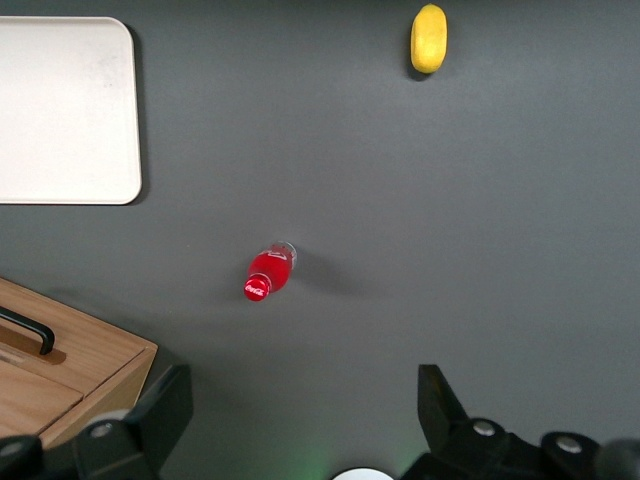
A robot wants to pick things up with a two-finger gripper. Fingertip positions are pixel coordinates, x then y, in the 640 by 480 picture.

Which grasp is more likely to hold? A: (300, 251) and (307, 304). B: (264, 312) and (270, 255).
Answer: B

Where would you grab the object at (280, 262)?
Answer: [[243, 265], [281, 292]]

